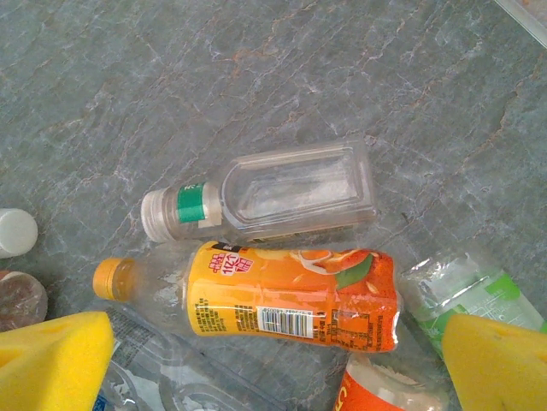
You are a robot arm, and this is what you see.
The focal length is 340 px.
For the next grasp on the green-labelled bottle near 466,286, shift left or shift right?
right
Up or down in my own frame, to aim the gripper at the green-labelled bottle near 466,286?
down
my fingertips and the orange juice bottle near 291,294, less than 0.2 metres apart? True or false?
true
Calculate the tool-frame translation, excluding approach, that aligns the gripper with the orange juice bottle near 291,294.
right by 0.008 metres / down by 0.060 metres
